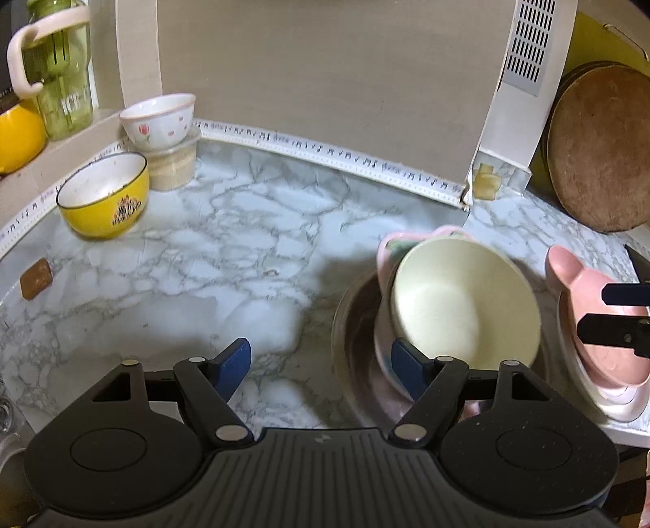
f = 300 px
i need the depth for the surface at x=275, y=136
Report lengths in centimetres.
The surface at x=275, y=136 has a depth from the camera of 38.6 cm.
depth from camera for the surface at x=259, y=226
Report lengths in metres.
Measured from the camera, the surface at x=259, y=226 is 0.356 m away.
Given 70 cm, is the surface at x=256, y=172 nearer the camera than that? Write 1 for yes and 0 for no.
1
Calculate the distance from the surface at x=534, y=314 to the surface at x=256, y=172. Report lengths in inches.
The surface at x=534, y=314 and the surface at x=256, y=172 sit about 15.3 in from each other.
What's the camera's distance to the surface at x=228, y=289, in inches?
The surface at x=228, y=289 lies at roughly 11.3 in from the camera.
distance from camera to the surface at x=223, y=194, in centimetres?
The camera sees the surface at x=223, y=194 at a depth of 39.7 cm.
